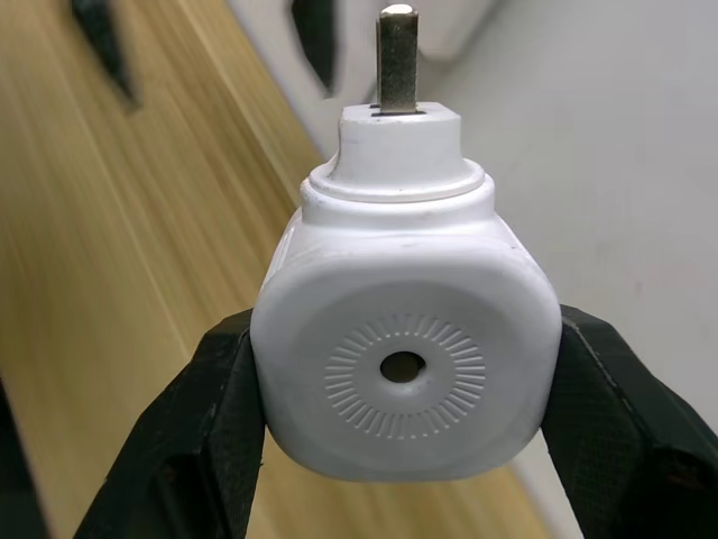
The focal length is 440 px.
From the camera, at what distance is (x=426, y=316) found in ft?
0.24

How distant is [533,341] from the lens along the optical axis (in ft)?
0.24

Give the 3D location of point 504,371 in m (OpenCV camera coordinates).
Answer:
(0.025, 0.018, 0.077)

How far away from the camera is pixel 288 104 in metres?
0.47

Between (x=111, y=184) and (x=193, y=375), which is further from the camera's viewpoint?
(x=111, y=184)

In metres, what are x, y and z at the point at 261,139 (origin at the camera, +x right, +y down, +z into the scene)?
(-0.097, -0.125, 0.432)

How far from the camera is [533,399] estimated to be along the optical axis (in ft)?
0.26

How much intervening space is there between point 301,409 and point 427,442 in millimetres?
25

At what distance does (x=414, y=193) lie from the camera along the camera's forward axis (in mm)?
71

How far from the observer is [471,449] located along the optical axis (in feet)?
0.27

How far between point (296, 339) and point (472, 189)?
0.128ft

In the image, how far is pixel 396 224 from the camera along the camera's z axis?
7.1cm

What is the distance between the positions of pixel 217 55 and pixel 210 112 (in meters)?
0.08

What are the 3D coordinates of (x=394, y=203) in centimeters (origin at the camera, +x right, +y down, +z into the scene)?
(0.6, -1.0, 7.2)

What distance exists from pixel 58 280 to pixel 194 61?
0.874ft

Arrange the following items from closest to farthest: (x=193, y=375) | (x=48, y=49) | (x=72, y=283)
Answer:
(x=193, y=375)
(x=72, y=283)
(x=48, y=49)

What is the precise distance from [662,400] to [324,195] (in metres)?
0.06

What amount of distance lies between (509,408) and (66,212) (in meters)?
0.35

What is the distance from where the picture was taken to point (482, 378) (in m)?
0.08

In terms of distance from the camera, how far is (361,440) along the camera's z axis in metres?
0.08

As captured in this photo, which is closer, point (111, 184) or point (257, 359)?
point (257, 359)

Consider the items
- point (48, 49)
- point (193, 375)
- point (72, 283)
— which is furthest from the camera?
point (48, 49)

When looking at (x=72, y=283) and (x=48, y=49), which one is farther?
(x=48, y=49)
